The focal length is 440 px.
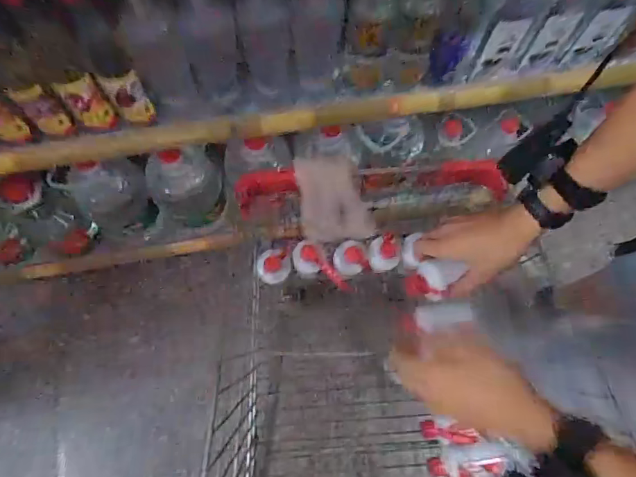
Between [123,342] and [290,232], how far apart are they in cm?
69.9

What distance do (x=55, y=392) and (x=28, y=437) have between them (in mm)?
114

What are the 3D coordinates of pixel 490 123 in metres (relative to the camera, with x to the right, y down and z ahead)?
(0.379, -0.253, 0.967)

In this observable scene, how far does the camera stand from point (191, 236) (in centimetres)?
104.5

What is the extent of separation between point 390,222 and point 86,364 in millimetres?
881

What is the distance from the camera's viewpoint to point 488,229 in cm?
48.6

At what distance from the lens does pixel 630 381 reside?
1.737ft

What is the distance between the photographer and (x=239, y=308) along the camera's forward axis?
4.053 feet

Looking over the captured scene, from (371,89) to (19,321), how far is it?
1.00 metres

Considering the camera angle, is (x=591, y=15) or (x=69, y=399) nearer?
(x=591, y=15)

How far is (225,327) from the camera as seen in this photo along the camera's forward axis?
4.016 feet

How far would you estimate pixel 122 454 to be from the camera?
109.3cm

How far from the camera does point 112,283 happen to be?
1151 mm

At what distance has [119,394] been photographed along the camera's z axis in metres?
1.12

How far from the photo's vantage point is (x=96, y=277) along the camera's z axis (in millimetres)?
1137

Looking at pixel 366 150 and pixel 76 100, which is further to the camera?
pixel 366 150

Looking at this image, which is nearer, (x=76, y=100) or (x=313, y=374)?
(x=76, y=100)

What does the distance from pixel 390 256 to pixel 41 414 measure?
0.99 m

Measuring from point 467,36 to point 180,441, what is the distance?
1.10m

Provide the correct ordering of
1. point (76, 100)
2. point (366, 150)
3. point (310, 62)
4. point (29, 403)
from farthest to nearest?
point (29, 403) > point (366, 150) > point (310, 62) > point (76, 100)

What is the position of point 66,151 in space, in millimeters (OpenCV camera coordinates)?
(-417, -144, 732)

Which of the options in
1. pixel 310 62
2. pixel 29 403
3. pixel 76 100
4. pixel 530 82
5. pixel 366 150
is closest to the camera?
pixel 76 100

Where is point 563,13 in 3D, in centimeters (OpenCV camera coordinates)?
(37.4, -34.3, 67.2)
